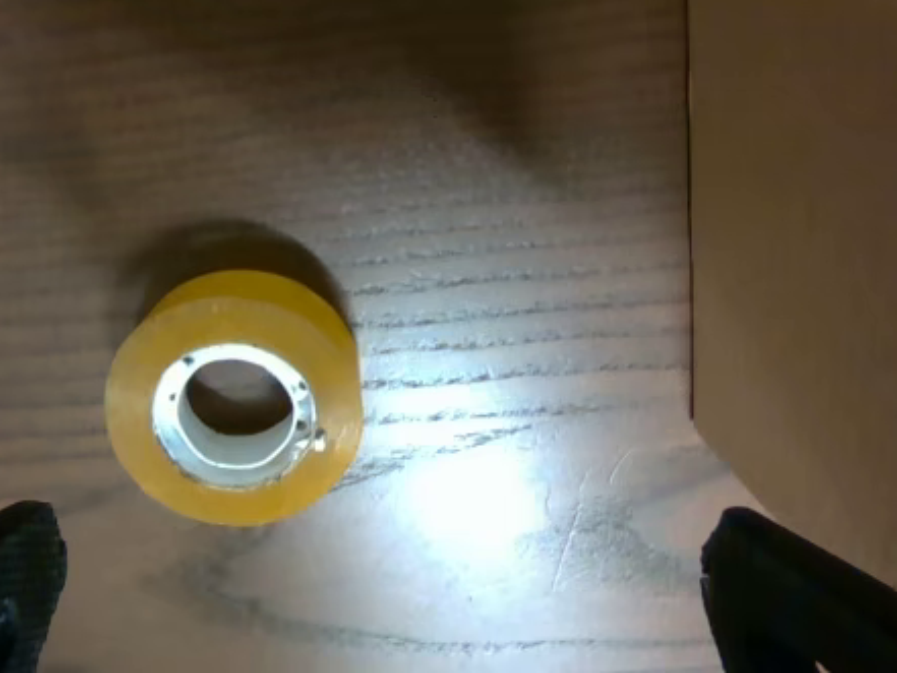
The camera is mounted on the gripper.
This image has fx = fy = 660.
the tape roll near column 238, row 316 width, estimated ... 5.2 cm
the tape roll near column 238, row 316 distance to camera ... 13.0 cm
